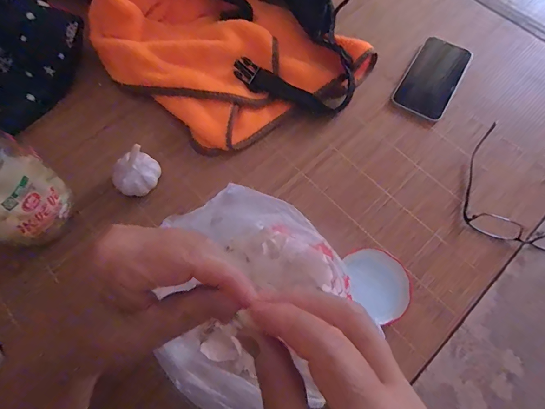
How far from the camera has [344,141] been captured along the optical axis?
467 mm

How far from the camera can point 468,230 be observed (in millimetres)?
425

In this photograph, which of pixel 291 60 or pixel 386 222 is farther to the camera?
pixel 291 60

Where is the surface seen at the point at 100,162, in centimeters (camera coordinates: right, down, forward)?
(-22.6, -5.5, 44.1)

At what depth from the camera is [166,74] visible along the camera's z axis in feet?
1.49

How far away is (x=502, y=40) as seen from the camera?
55.2 cm

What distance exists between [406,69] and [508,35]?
0.608ft

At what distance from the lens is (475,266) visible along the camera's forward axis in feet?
1.35

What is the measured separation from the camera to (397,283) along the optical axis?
1.247 feet

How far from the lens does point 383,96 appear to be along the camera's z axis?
19.66 inches

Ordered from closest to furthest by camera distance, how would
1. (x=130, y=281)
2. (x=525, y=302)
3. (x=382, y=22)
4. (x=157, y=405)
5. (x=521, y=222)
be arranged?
1. (x=130, y=281)
2. (x=157, y=405)
3. (x=525, y=302)
4. (x=521, y=222)
5. (x=382, y=22)

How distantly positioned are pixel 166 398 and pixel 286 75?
423 mm

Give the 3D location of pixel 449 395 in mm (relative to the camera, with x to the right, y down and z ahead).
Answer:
(178, 192, 356)

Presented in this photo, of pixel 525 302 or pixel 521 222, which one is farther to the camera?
pixel 521 222

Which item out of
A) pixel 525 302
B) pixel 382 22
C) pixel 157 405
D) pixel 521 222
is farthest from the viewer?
pixel 382 22

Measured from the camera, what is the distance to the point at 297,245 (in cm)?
37.2

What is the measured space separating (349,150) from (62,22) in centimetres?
42.4

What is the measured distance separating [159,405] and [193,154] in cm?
29.2

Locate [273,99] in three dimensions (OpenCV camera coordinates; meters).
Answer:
(0.001, -0.145, 0.477)

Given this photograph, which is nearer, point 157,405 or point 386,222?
point 157,405

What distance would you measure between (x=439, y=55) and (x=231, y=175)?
0.36m

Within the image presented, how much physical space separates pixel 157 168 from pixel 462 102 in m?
0.43

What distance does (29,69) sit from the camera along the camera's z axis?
0.46m
